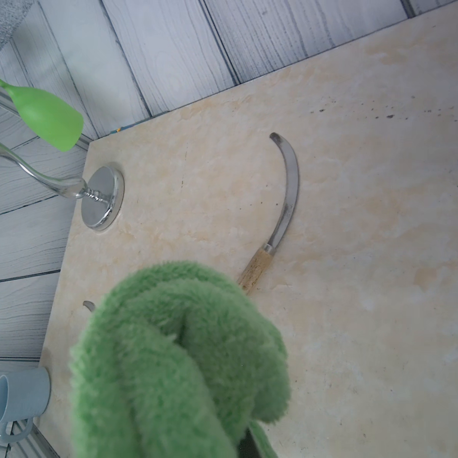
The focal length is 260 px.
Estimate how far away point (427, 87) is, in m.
0.269
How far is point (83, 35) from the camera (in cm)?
41.6
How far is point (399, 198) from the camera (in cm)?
26.5
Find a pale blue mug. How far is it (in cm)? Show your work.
Pixel: (21, 396)
Opposite edges: (17, 371), (27, 435)
Span in the image = sqrt((27 - 17)^2 + (435 - 371)^2) = 65 px
Physical span ≈ 14.5 cm
Distance = focal length * physical span / span in the image = 260 * 14.5 / 65 = 58.0 cm
